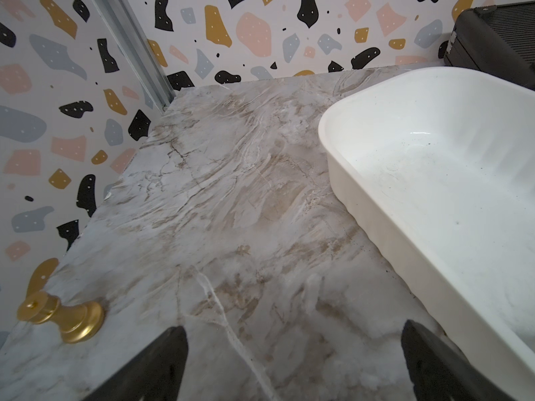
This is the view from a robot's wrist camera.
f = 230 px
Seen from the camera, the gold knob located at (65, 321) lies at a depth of 15.6 cm.
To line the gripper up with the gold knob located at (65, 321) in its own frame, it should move 16.0 cm to the left and 4.9 cm down.
